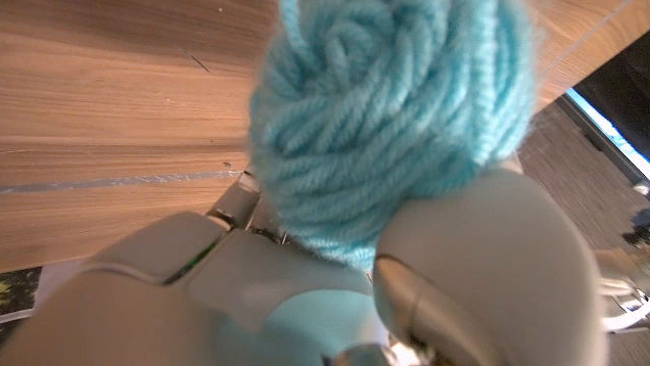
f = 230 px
> Compared with the point at (575, 188), is the point at (100, 30) farther from the camera?
Options: No | Yes
No
> depth from camera for the point at (70, 234)
Options: 81.5 centimeters | 166.7 centimeters | 39.9 centimeters | 340.9 centimeters
39.9 centimeters
> Okay, how far behind the point at (174, 117) does the point at (552, 62) sit?
Options: 18.4 centimeters | 12.5 centimeters | 8.5 centimeters | 27.2 centimeters
18.4 centimeters
> Give the depth of the point at (176, 117) relative to the camera.
Options: 14.6 centimeters | 28.8 centimeters
28.8 centimeters
> Give the depth of the point at (91, 123) relative to the camera.
Options: 67.6 centimeters | 41.9 centimeters | 26.0 centimeters | 109.0 centimeters
26.0 centimeters
> need distance the point at (100, 30) to the point at (552, 62)
Options: 38.2 centimeters | 20.1 centimeters | 72.7 centimeters | 10.6 centimeters
72.7 centimeters
